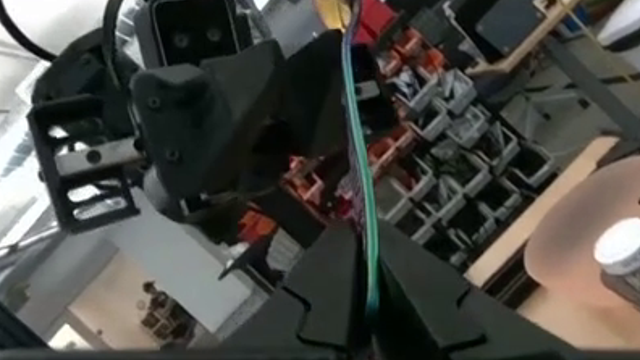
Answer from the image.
(1) how far away is the surface at [267, 97] from the surface at [438, 225]
Solution: 2.17 m
(2) I need to know which of the surface at [608, 97] and the surface at [83, 328] is farther from the camera.
Solution: The surface at [83, 328]
(3) So how far away from us is the surface at [419, 41] in this picture?
Solution: 2.24 m
(4) quick check: the surface at [10, 75] or the surface at [469, 97] closer to cam?
Solution: The surface at [469, 97]
(5) Is the surface at [438, 225] nearer the camera than the surface at [267, 97] is?
Solution: No
